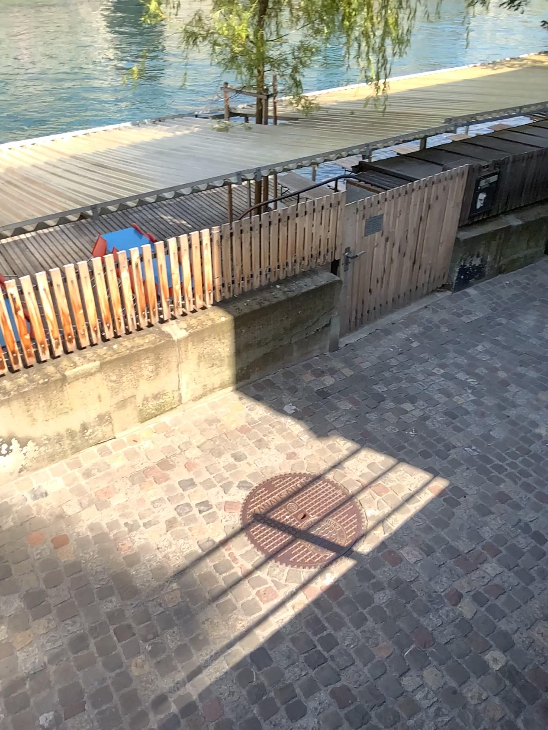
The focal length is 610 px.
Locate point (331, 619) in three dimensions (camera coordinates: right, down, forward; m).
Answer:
(0.28, 1.27, 3.02)

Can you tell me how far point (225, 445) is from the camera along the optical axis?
409 cm

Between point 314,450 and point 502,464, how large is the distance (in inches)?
49.1

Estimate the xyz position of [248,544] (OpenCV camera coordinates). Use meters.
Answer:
(-0.15, 1.02, 3.39)

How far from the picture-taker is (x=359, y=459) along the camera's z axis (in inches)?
159

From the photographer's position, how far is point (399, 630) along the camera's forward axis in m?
2.97

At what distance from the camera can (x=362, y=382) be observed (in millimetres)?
4785

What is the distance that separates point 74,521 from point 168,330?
1288 mm

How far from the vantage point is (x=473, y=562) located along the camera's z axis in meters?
3.34

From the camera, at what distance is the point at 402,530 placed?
353cm

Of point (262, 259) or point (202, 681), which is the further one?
point (262, 259)

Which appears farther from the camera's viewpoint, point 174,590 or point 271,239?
point 271,239

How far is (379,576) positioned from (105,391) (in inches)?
77.6

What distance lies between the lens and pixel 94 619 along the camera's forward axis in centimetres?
298

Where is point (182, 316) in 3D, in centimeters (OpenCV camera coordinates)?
(-61, -31, 399)

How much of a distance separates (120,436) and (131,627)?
1405 mm

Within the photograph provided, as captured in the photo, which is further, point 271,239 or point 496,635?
point 271,239

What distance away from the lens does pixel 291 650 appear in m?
2.87

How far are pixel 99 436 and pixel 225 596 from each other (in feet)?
4.74

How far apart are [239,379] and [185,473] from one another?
39.5 inches

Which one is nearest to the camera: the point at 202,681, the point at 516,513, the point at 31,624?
the point at 202,681

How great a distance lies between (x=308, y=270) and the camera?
4.59 metres

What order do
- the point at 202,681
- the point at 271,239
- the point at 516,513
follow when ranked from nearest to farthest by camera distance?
the point at 202,681 < the point at 516,513 < the point at 271,239
